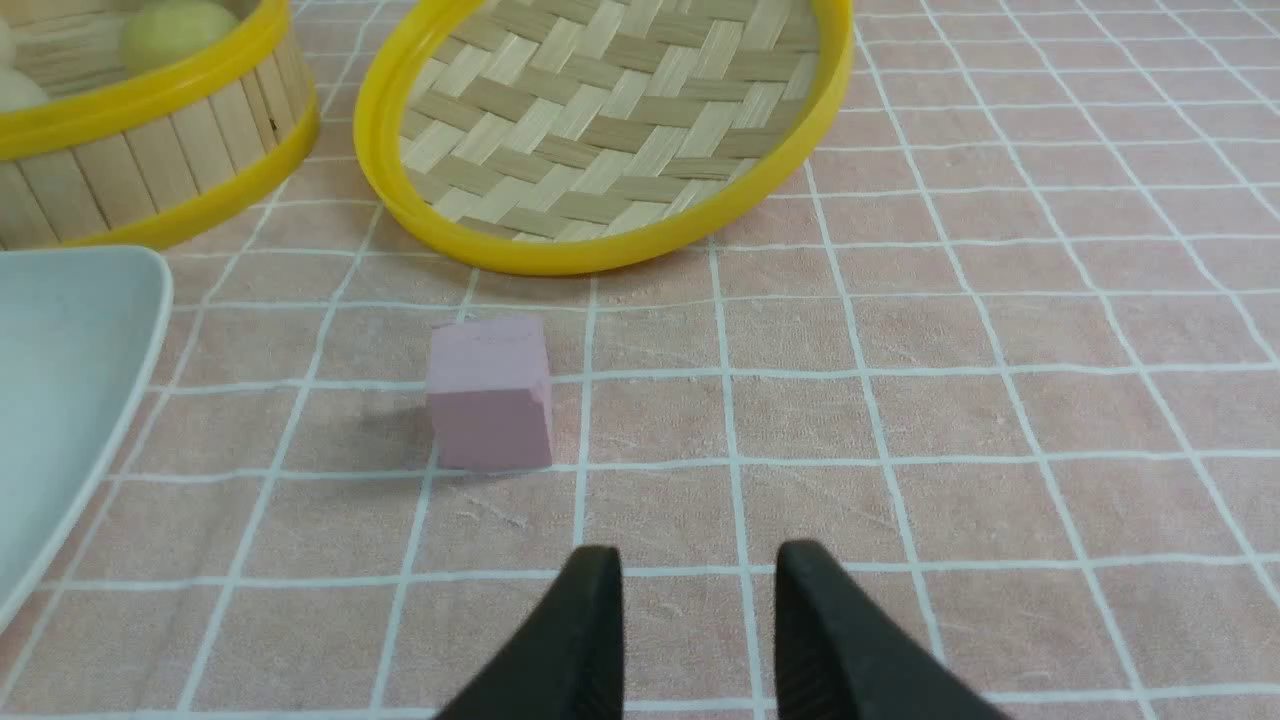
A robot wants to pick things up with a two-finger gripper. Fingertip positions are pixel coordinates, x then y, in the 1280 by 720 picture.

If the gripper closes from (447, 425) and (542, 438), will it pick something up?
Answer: No

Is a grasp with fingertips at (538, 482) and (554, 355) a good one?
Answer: Yes

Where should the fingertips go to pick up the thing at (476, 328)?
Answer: [[410, 419], [585, 412]]

